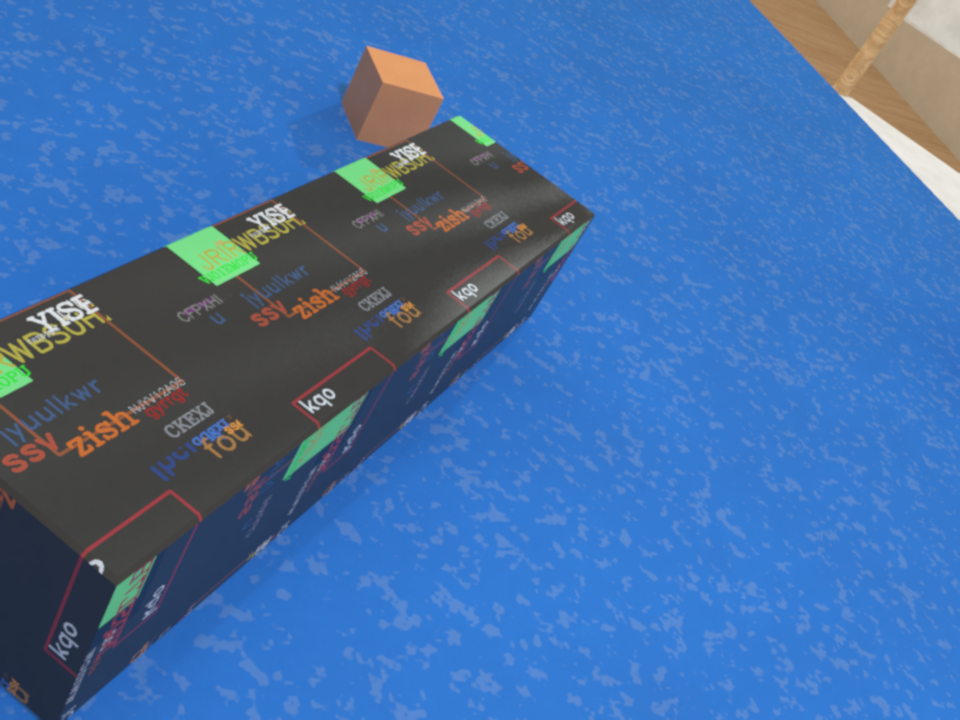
How far away does the cube seen at x=390, y=98 sit from the point where this was shot? (in cm) Roughly is fine.
around 37 centimeters

What distance separates the spot at x=120, y=667 from the camera? (in cm) Roughly is fine.
around 19 centimeters

Depth-wise, which is further back, the spot at x=654, y=159 or the spot at x=323, y=441?
the spot at x=654, y=159

Depth estimate for the spot at x=13, y=231, please. (in cm) Roughly is fine.
around 27 centimeters

Camera-to-spot at x=342, y=90 range? (in cm) Roughly is fine.
around 40 centimeters

How far back from the lens is the spot at x=463, y=410? (in cm) Roughly is fine.
around 30 centimeters

Looking at this photo, what's the depth of the spot at x=210, y=345? (in cm) Roughly is fine.
around 21 centimeters

